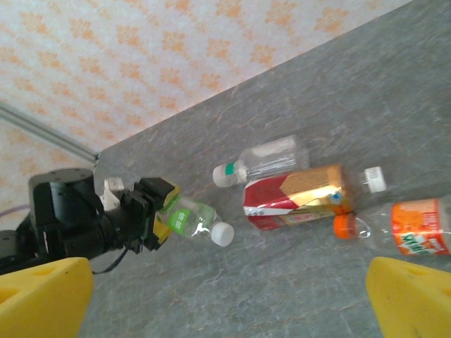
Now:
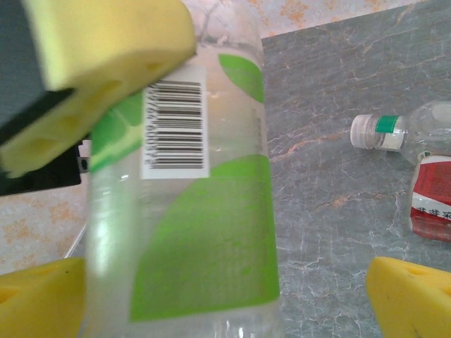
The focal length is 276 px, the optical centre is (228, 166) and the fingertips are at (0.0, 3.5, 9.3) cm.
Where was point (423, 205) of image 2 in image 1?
[249, 212]
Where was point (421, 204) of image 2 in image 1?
[248, 212]
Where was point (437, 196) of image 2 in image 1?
[254, 204]
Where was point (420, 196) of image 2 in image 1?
[247, 207]
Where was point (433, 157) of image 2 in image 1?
[251, 181]
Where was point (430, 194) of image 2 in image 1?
[251, 204]
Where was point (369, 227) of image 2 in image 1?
[243, 236]
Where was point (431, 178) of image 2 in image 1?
[250, 194]
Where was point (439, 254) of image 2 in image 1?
[279, 237]
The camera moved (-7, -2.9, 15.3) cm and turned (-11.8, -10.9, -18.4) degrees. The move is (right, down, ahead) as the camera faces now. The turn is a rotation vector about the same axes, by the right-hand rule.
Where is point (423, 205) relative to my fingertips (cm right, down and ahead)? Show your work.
Match in image 1: (249, 212)
Lens distortion: small
Without the rotation = (249, 212) rotated by (11.8, 10.9, 18.4) degrees = (295, 169)
Disparity in x = 295 - 423 = -128 px
Pixels from centre = 295 - 228 = 67 px
Depth = (focal length * move right - pixels from centre * move ahead) / disparity = (276 * (-7) - 67 * 15.3) / (-128) = (-1932 - 1025.1) / (-128) = -2957.1 / (-128) = 23.1 cm
Right of the camera: about 16.5 cm
Down from the camera: about 3.3 cm
Offset = (right, down, depth) - fingertips = (16.5, 3.3, 23.1) - (0.0, 3.5, 9.3) = (16.5, -0.2, 13.8) cm
Would closing now pinch that exact spot? no
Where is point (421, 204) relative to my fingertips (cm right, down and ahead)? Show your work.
Match in image 1: (248, 212)
Lens distortion: small
Without the rotation = (248, 212) rotated by (11.8, 10.9, 18.4) degrees = (294, 169)
Disparity in x = 294 - 421 = -127 px
Pixels from centre = 294 - 228 = 66 px
Depth = (focal length * move right - pixels from centre * move ahead) / disparity = (276 * (-7) - 66 * 15.3) / (-127) = (-1932 - 1009.8) / (-127) = -2941.8 / (-127) = 23.2 cm
Right of the camera: about 16.5 cm
Down from the camera: about 3.2 cm
Offset = (right, down, depth) - fingertips = (16.5, 3.2, 23.2) - (0.0, 3.5, 9.3) = (16.5, -0.3, 13.9) cm
Would closing now pinch that exact spot? no
